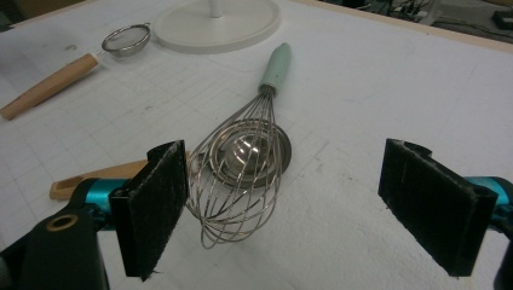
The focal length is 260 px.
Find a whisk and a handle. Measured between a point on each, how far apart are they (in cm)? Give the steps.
Whisk: pixel (240, 160), depth ≈ 22.3 cm
Handle: pixel (276, 69), depth ≈ 28.2 cm
Difference in the image plane ≈ 10.0 cm
Depth difference = 28.2 - 22.3 = 5.9 cm
Straight-line distance = sqrt(difference in the image plane^2 + depth difference^2) = sqrt(10.0^2 + 5.9^2) = 11.6 cm
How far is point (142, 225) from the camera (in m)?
0.067
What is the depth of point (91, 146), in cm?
25.9
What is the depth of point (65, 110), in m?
0.302
